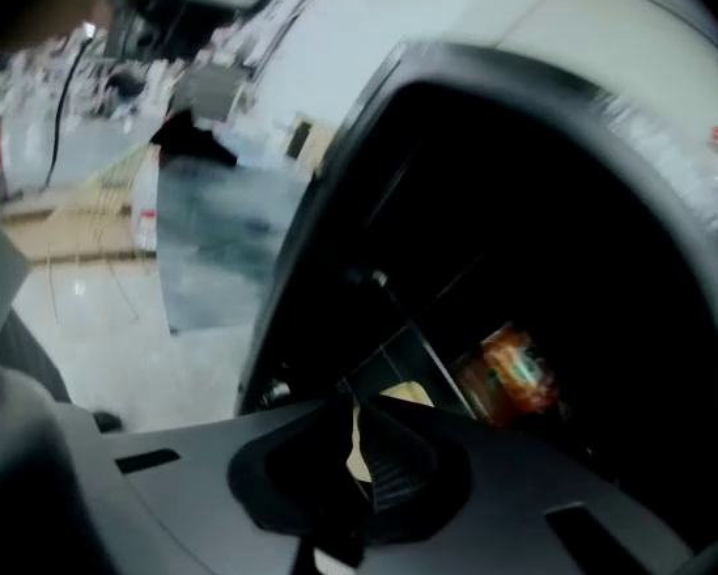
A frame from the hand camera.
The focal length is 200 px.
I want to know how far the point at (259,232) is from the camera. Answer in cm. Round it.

Maybe 63 centimeters.

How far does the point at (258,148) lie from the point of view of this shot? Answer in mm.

The depth is 737 millimeters.

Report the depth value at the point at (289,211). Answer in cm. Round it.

64 centimeters.

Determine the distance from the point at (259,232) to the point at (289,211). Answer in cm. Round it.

13 centimeters

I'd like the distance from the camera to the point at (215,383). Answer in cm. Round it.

Roughly 67 centimeters.

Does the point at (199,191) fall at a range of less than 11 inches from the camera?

no

